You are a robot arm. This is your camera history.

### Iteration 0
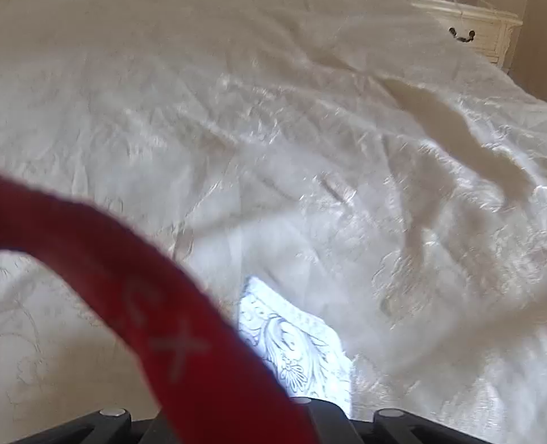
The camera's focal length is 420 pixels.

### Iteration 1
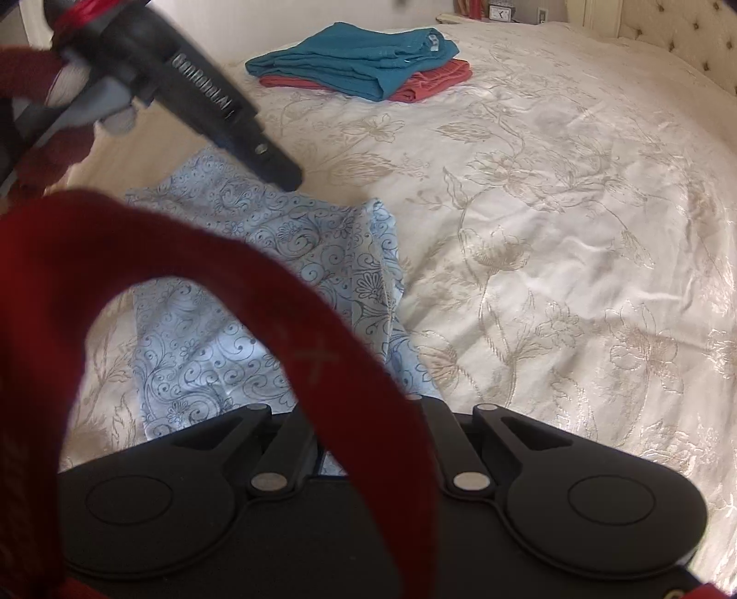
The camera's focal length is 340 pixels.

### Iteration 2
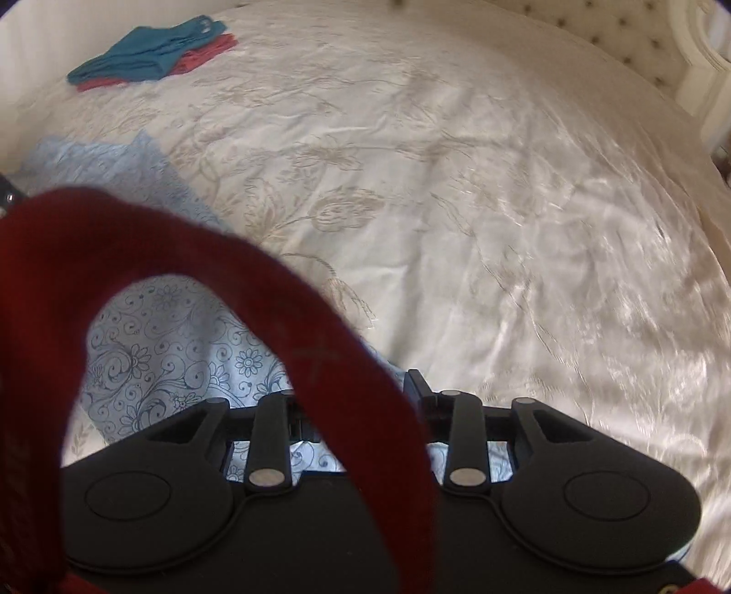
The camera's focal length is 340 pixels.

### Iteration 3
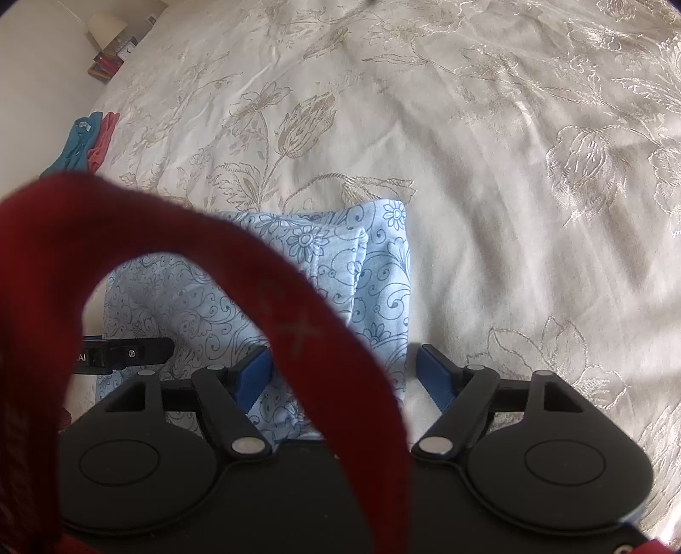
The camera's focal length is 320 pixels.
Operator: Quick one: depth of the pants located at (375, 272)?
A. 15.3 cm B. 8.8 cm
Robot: A
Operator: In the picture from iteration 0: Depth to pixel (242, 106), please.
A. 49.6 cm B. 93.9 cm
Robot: A
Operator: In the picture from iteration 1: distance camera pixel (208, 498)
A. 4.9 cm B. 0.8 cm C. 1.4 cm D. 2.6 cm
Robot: A
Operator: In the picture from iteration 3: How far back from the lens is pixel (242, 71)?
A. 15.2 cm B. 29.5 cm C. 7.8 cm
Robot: B
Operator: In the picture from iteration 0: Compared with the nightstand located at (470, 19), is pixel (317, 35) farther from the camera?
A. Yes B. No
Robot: B
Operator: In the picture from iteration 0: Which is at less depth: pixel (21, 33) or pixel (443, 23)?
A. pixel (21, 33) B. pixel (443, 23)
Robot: A
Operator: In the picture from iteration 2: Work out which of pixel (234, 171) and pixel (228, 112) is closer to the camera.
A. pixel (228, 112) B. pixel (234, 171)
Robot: B
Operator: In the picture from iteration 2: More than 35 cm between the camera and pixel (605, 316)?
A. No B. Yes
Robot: A
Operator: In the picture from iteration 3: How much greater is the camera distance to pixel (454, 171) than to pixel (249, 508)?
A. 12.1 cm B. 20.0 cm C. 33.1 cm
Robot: A
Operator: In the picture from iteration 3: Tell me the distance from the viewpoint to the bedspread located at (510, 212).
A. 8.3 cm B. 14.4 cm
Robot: B
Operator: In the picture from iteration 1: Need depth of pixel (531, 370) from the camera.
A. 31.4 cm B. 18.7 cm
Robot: B
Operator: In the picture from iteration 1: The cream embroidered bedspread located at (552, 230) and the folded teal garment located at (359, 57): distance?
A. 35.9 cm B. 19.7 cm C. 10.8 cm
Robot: A
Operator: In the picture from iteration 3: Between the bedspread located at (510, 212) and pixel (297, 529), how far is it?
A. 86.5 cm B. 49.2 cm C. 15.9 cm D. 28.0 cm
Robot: C
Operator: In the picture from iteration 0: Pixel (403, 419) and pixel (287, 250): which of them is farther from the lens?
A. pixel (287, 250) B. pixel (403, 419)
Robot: A
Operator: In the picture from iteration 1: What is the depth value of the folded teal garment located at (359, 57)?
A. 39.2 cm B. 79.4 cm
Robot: A
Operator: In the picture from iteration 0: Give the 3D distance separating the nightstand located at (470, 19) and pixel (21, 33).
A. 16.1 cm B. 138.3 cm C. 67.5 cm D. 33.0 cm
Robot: B
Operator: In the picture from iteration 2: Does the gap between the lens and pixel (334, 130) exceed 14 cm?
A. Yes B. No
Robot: A
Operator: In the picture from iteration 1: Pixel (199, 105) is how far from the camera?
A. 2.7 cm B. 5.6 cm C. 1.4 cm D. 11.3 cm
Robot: D
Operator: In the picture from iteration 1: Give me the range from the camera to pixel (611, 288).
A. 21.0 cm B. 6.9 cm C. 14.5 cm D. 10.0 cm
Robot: A
